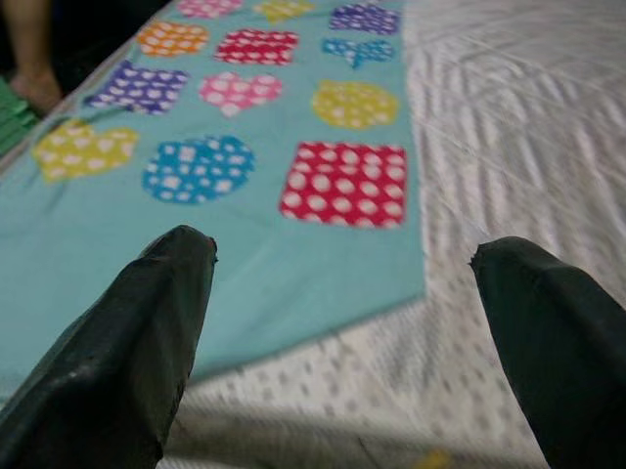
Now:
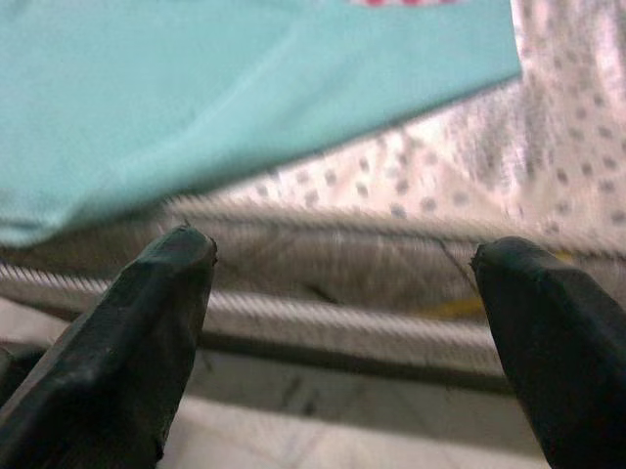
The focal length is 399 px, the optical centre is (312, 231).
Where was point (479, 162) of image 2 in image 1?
[390, 370]
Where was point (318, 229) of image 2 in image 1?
[269, 424]
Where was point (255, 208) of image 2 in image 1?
[223, 405]
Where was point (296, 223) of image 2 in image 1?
[253, 419]
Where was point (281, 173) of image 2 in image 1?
[246, 371]
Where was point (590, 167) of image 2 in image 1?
[466, 378]
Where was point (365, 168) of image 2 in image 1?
[308, 370]
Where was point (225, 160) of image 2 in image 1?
[204, 361]
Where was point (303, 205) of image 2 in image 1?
[260, 402]
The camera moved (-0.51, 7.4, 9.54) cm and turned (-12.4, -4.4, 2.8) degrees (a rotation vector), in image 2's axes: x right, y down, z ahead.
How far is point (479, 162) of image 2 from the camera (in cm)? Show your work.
In image 1: (390, 370)
Lens distortion: small
With the camera's turn undone = (390, 370) rotated by (12.4, 4.4, -2.8) degrees = (422, 276)
Disparity in y = 276 − 162 = 114 px
Pixels from centre = 276 − 231 = 45 px
Depth = (focal length × move down − pixels from centre × move ahead) ÷ disparity = (399 × 7.4 − 45 × 9.54) ÷ 114 = (2952.6 − 429.3) ÷ 114 = 2523.3 ÷ 114 = 22.1 cm
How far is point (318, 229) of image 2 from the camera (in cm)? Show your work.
In image 1: (269, 424)
Lens distortion: small
With the camera's turn undone = (269, 424) rotated by (12.4, 4.4, -2.8) degrees = (309, 327)
Disparity in y = 327 − 229 = 98 px
Pixels from centre = 327 − 231 = 96 px
Depth = (focal length × move down − pixels from centre × move ahead) ÷ disparity = (399 × 7.4 − 96 × 9.54) ÷ 98 = (2952.6 − 915.84) ÷ 98 = 2036.76 ÷ 98 = 20.8 cm
